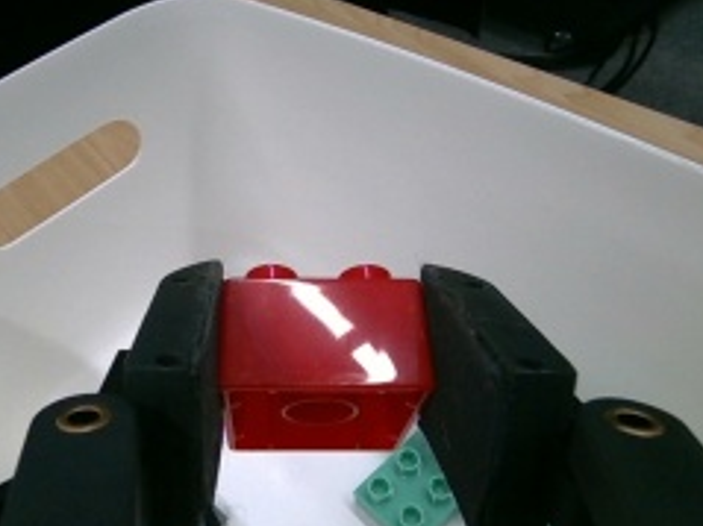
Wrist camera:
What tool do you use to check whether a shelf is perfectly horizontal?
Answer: A spirit level.
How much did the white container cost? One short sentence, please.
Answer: I can't tell its price from the photo.
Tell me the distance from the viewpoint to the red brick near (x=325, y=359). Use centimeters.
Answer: 9.7 cm
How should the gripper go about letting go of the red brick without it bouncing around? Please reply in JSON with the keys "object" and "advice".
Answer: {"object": "red brick", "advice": "Lower it close to a clear surface, then open both fingers slowly and evenly."}
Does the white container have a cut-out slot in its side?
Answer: Yes, on the left.
